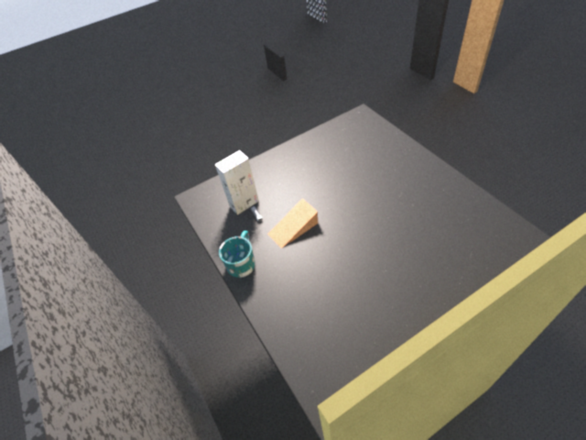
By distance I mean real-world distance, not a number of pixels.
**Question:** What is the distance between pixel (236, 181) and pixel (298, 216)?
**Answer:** 19.1 centimeters

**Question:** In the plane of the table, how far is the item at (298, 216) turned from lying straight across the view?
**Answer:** 38 deg

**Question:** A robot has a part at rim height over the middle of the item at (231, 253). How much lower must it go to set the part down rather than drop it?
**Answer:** 6.0 centimeters

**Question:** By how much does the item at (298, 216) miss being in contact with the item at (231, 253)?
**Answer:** 5.8 centimeters

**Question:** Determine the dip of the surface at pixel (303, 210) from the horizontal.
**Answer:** 21 deg

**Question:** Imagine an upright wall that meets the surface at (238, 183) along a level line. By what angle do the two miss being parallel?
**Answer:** 0 deg

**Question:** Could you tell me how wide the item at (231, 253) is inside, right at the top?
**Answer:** 7.6 centimeters

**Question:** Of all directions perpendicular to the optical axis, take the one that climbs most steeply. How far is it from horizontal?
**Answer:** 40 deg

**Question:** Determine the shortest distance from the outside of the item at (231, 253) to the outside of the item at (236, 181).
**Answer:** 10.5 centimeters

